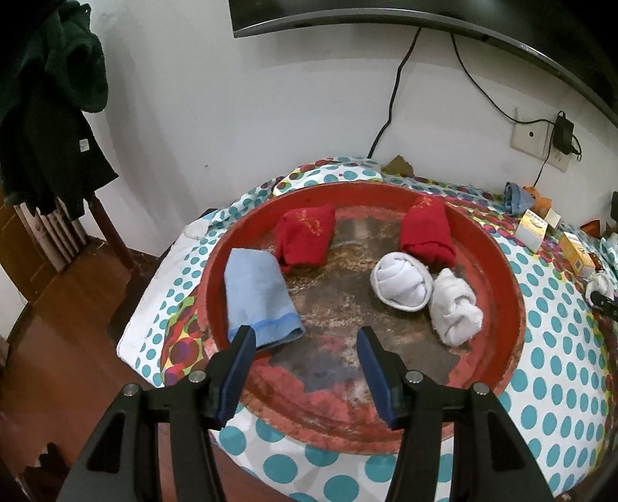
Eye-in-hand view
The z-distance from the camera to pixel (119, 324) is 0.401 m.
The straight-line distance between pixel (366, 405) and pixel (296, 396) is 0.054 m.
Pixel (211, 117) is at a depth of 0.484 m.
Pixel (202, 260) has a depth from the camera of 0.525 m.
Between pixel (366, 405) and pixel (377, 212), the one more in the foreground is pixel (366, 405).
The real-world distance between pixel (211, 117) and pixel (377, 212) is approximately 0.482 m.
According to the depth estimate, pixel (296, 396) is 0.164 m from the camera.
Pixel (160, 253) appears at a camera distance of 1.094 m.
